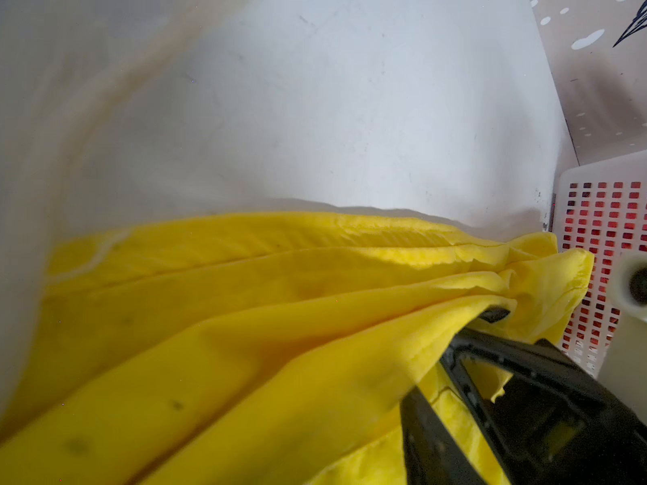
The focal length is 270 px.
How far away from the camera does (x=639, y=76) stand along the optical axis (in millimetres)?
318

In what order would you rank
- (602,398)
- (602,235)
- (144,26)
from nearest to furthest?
(144,26)
(602,398)
(602,235)

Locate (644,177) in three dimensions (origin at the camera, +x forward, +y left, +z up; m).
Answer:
(0.270, -0.345, 0.065)

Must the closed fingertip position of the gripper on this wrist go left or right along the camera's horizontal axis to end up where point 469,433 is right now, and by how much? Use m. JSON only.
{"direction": "right", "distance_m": 0.082}

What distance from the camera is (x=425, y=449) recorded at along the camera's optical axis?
6.9 cm

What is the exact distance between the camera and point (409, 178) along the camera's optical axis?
0.12 m

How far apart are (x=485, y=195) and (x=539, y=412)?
4.86 inches

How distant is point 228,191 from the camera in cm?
7.6

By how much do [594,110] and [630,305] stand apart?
1.372 ft

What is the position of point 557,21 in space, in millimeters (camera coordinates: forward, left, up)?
(272, -250, 221)

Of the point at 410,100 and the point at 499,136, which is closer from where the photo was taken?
the point at 410,100

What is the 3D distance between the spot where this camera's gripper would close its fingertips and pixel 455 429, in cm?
10.5

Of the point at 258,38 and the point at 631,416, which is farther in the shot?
the point at 631,416

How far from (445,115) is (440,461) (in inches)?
5.37

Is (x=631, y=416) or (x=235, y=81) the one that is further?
(x=631, y=416)

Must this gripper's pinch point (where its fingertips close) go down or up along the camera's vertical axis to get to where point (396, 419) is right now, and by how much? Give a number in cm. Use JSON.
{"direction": "down", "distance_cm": 2.5}

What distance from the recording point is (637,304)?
0.439ft

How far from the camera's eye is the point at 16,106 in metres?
0.05

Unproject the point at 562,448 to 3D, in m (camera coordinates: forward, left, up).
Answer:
(0.126, -0.114, -0.092)

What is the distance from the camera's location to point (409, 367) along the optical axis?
0.301 ft

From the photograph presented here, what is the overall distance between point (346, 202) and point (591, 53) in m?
0.42

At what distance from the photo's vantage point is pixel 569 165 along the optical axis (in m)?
0.37

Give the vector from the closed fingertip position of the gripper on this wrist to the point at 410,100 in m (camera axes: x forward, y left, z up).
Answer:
(0.022, -0.034, 0.108)

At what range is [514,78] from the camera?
0.19 metres

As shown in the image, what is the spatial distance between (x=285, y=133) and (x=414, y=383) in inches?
3.45

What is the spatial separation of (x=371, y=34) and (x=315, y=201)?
6.2 centimetres

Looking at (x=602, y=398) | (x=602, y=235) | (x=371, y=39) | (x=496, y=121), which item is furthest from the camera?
(x=602, y=235)
